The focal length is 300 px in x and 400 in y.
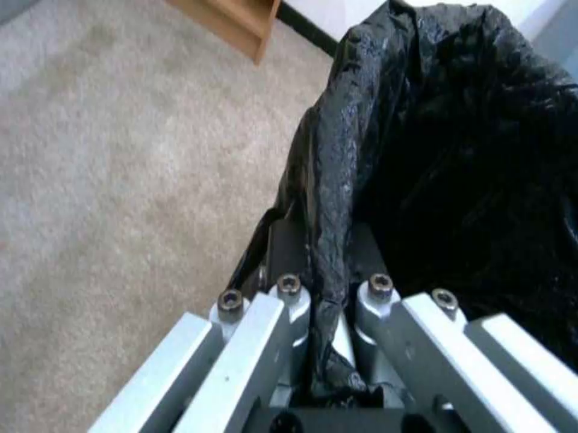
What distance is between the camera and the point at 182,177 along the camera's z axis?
19.22 inches

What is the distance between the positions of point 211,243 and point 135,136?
189 millimetres

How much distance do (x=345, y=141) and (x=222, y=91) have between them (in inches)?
24.17

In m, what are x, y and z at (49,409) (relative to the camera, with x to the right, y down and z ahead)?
(-0.229, 0.138, 0.277)

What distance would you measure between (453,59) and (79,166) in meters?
0.46

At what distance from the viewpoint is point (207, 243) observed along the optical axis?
0.45 m

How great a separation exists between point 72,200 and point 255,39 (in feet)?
1.80

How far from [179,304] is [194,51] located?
1.603 feet

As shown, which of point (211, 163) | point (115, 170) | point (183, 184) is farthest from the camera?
point (211, 163)

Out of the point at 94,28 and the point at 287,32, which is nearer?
the point at 94,28

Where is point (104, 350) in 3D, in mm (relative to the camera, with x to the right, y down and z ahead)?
(-204, 111, 320)

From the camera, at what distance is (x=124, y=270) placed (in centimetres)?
37.2

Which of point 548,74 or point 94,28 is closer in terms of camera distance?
point 548,74

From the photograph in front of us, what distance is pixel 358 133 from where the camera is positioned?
10.8 cm

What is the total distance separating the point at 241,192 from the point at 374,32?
0.43 metres

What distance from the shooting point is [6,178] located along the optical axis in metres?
0.36

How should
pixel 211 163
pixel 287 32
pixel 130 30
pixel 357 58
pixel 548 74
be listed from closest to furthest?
pixel 357 58, pixel 548 74, pixel 211 163, pixel 130 30, pixel 287 32

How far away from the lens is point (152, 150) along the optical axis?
487mm

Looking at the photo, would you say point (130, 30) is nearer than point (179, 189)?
No

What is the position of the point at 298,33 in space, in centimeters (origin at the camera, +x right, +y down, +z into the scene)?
(3.1, -48.8, 105.0)

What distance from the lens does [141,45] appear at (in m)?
0.60

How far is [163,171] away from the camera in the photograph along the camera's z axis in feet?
1.56

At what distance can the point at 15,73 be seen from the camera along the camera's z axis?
434 millimetres
